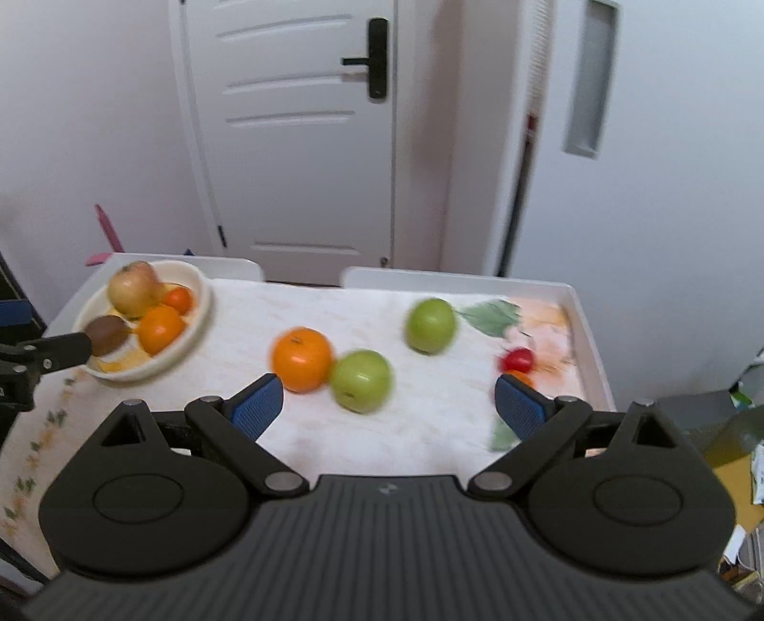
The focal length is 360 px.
(1) I'd like to know the width of the apple @ (362, 378).
Solution: Just about 51 mm.
(2) Please compare the bowl @ (179, 273) and the apple @ (362, 378) and say which is nearer to the camera.
Solution: The apple, I think.
(3) I want to know how far the glossy red fruit @ (521, 358) is from the camera.
Solution: It's 323 mm away.
